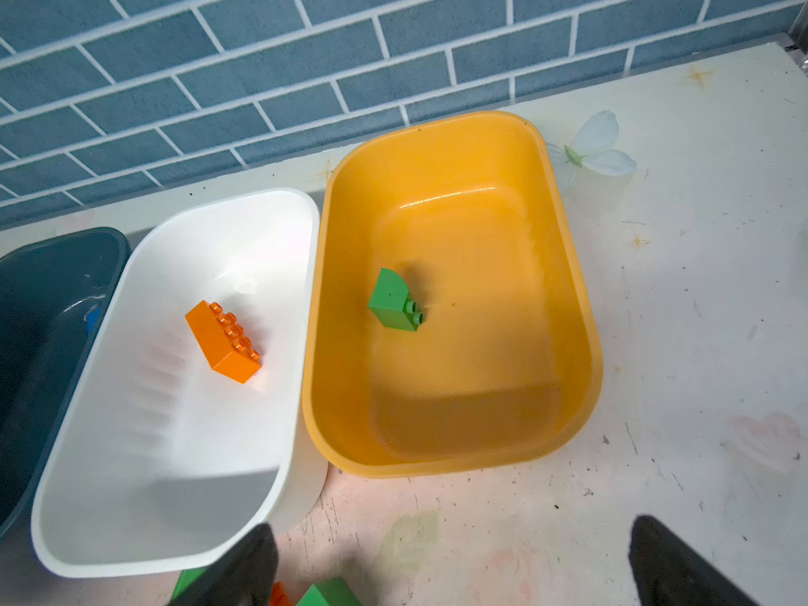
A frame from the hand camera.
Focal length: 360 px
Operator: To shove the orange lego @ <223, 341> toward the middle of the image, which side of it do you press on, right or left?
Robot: Left.
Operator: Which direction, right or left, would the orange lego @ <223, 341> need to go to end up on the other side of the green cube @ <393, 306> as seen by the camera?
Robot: Right.
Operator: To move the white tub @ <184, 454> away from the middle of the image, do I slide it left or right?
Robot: Left.
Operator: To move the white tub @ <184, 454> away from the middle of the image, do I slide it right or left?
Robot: Left.
